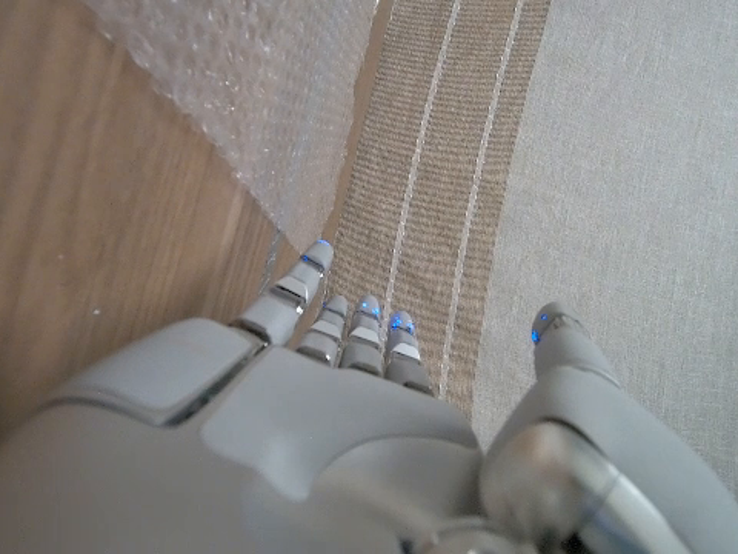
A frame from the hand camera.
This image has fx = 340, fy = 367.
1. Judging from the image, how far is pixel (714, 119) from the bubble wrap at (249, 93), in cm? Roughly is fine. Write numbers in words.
eighty-two centimetres
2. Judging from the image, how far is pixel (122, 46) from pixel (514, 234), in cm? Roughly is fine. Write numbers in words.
fifty-six centimetres
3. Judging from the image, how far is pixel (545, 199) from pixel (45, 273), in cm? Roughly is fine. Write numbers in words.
sixty-three centimetres
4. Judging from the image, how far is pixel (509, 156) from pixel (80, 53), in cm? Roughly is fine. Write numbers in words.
fifty-nine centimetres
